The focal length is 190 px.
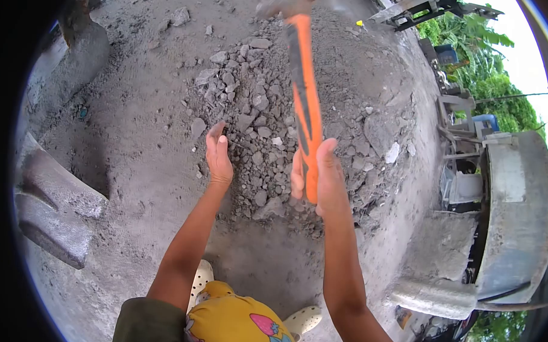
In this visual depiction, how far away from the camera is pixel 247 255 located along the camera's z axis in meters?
0.450

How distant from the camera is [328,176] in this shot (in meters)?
0.200

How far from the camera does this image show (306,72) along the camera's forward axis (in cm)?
17.1

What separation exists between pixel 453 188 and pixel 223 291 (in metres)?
1.565

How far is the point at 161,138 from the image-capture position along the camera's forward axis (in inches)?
14.78

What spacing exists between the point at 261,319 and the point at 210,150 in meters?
0.314

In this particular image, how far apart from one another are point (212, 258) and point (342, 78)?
60.4cm

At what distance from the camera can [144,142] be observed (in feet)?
1.166

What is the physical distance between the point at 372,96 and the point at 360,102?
0.047 meters

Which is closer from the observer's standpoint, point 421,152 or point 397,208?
point 397,208

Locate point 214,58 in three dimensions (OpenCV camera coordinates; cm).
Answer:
(-17.4, -31.1, 42.9)

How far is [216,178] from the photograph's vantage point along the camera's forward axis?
0.373 meters

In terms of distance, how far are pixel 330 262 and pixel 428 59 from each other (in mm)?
3476

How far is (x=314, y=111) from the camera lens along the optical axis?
18.9cm

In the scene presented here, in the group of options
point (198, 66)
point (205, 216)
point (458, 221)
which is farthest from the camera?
point (458, 221)

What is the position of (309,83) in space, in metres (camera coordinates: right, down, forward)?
(0.035, -0.092, 0.175)

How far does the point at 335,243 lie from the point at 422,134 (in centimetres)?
133.6

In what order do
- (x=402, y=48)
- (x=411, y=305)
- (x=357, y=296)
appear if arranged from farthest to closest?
(x=402, y=48), (x=411, y=305), (x=357, y=296)

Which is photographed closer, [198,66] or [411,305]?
[198,66]

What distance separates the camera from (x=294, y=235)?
20.43 inches

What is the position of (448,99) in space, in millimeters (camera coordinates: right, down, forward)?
(2248, -991, 1477)

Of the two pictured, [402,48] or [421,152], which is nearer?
[421,152]

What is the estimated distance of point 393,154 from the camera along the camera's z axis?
509mm
